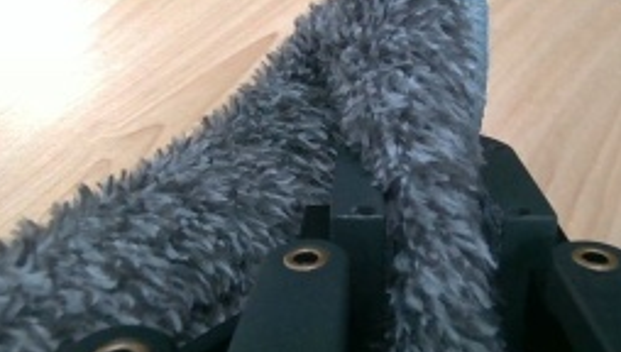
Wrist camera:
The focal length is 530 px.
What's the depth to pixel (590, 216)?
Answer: 21.2 cm
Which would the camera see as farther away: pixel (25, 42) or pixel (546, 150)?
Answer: pixel (25, 42)
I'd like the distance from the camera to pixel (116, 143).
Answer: 23.8 cm
